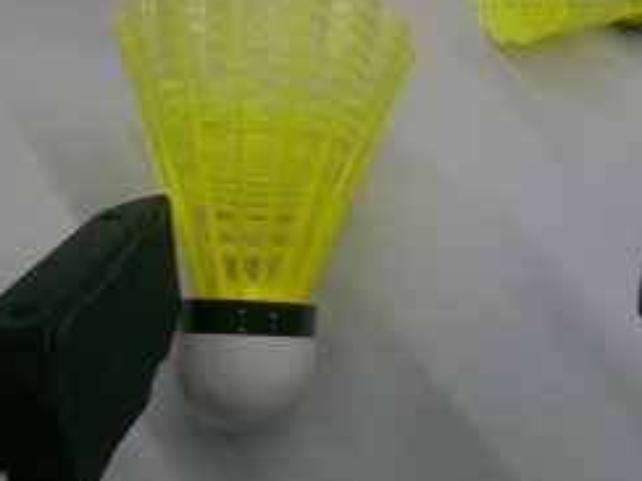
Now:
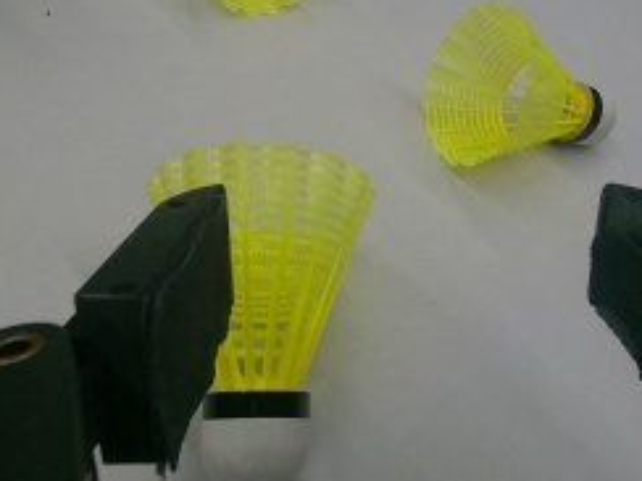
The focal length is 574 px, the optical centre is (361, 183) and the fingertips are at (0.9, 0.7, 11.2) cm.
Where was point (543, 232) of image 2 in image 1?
[602, 132]
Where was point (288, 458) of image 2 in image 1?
[284, 388]
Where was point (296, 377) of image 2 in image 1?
[299, 286]
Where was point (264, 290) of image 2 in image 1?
[263, 171]
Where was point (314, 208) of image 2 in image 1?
[335, 63]
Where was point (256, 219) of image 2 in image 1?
[254, 70]
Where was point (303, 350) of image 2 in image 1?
[311, 253]
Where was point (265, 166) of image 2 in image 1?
out of view
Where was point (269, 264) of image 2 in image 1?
[271, 134]
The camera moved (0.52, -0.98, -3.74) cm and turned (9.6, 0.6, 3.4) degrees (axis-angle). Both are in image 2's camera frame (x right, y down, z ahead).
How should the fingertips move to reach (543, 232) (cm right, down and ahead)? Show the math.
Match in image 1: (602, 132)
Lens distortion: small
With the camera's turn undone = (602, 132) rotated by (-9.6, -0.6, -3.4) degrees = (594, 214)
Disparity in x = 594 - 543 = 51 px
Pixels from centre = 594 - 361 = 233 px
Depth = (focal length * move right - pixels from centre * move ahead) / disparity = (574 * 0.52 - 233 * (-3.74)) / 51 = (298.48 - (-871.42)) / 51 = 1169.9 / 51 = 22.9 cm
Right of the camera = (x - centre x) * depth / focal length = (543 - 361) * 22.9 / 574 = 7.3 cm
Down from the camera = (y - centre y) * depth / focal length = (232 - 183) * 22.9 / 574 = 2.0 cm
From the fingertips = (right, down, depth) - fingertips = (7.3, 2.0, 22.9) - (0.9, 0.7, 11.2) = (6.4, 1.3, 11.7) cm
Is that point where the fingertips would close? no
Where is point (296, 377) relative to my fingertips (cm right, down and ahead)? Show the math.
Match in image 1: (299, 286)
Lens distortion: small
With the camera's turn undone = (299, 286) rotated by (-9.6, -0.6, -3.4) degrees = (299, 393)
Disparity in y = 393 - 377 = 16 px
Pixels from centre = 393 - 183 = 210 px
Depth = (focal length * move down - pixels from centre * move ahead) / disparity = (574 * (-0.98) - 210 * (-3.74)) / 16 = (-562.52 - (-785.4)) / 16 = 222.88 / 16 = 13.9 cm
Right of the camera = (x - centre x) * depth / focal length = (296 - 361) * 13.9 / 574 = -1.6 cm
Down from the camera = (y - centre y) * depth / focal length = (377 - 183) * 13.9 / 574 = 4.7 cm
From the fingertips = (right, down, depth) - fingertips = (-1.6, 4.7, 13.9) - (0.9, 0.7, 11.2) = (-2.5, 4.0, 2.7) cm
Is that point where the fingertips would close? no
